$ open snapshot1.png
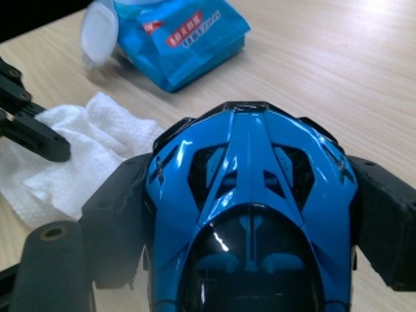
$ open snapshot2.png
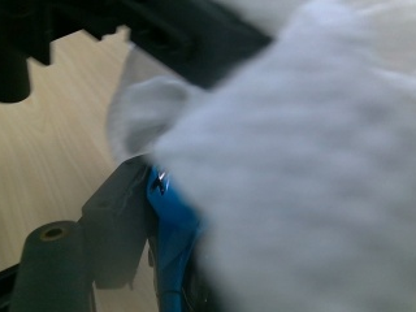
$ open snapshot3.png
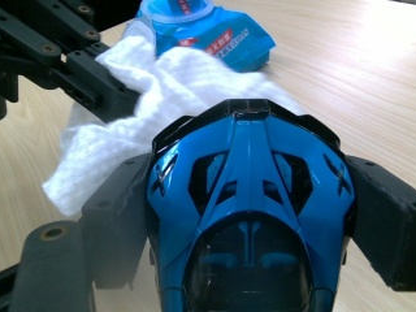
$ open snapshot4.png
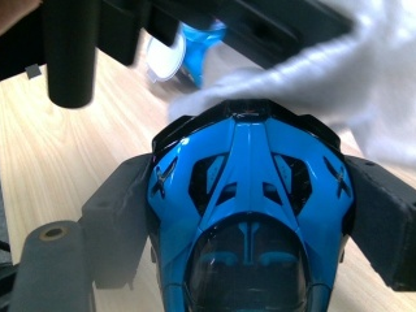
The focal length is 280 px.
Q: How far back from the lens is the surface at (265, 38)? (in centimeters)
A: About 8.2 cm.
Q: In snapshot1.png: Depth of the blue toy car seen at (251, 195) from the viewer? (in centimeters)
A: About 6.8 cm.
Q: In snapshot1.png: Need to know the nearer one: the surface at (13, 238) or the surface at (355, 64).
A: The surface at (13, 238).
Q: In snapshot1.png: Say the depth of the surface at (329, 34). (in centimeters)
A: About 32.7 cm.
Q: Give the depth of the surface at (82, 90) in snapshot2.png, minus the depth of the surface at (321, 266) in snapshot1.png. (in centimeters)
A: 30.0 cm.
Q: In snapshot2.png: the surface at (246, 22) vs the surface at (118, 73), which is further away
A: The surface at (118, 73).
